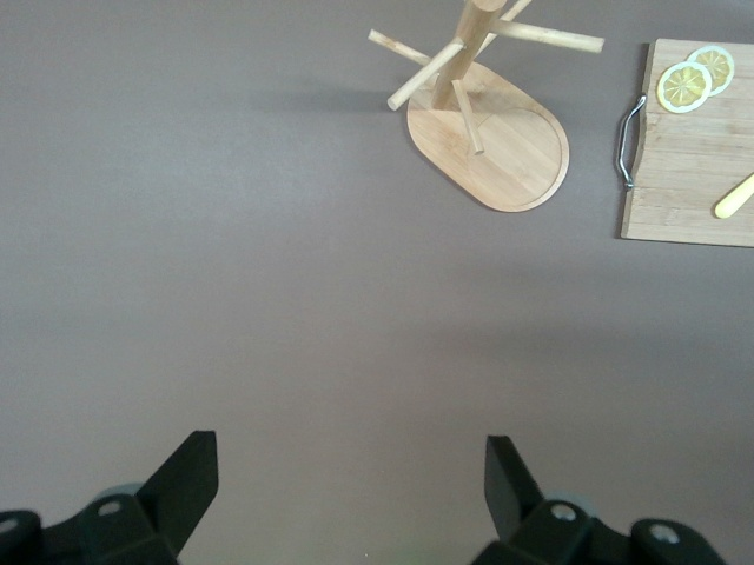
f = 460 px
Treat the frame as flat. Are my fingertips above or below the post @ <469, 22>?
below
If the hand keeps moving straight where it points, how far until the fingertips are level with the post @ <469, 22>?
16.9 cm
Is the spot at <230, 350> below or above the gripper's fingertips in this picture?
above
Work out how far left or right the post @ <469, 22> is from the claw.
7.1 cm right
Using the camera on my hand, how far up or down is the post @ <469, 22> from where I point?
23.1 cm up
